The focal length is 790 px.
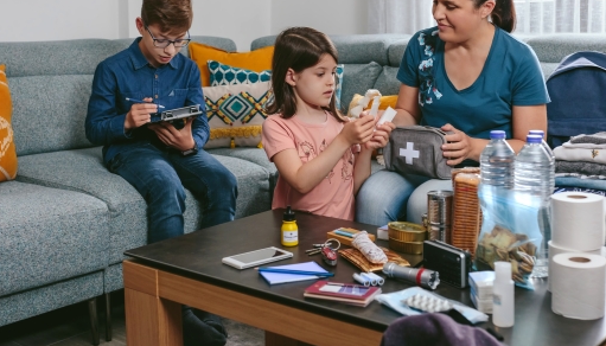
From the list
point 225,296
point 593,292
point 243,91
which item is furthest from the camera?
point 243,91

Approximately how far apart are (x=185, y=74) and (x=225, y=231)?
1.01 meters

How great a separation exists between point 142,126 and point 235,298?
1205mm

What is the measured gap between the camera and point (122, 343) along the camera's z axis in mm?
2277

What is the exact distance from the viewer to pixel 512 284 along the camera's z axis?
4.00ft

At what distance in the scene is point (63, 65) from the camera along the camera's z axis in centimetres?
294

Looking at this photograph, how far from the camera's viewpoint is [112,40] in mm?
3137

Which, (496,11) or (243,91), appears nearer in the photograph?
(496,11)

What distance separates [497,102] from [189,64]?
42.4 inches

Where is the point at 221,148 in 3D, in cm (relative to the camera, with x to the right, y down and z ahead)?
(-31, -9, 302)

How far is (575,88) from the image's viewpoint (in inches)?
96.9

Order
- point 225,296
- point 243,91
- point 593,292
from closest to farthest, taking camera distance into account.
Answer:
1. point 593,292
2. point 225,296
3. point 243,91

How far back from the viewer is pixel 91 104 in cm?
258

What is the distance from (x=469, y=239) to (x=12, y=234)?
116 cm

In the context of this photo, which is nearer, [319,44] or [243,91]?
[319,44]

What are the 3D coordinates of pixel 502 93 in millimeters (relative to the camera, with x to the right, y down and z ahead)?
(559, -225, 2227)

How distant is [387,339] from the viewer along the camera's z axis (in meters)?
1.09

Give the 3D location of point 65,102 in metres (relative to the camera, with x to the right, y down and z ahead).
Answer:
(-0.85, -0.25, 2.85)

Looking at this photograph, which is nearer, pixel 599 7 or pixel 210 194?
pixel 210 194

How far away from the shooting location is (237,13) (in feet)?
13.9

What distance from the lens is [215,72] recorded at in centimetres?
311

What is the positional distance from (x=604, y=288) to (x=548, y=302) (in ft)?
0.34

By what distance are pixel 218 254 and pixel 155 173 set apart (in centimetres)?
76
